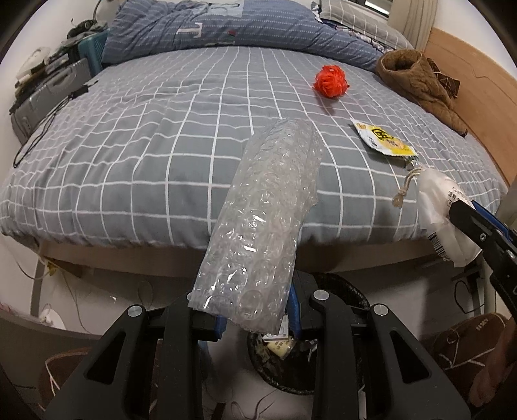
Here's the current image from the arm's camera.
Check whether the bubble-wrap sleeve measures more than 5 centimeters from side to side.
no
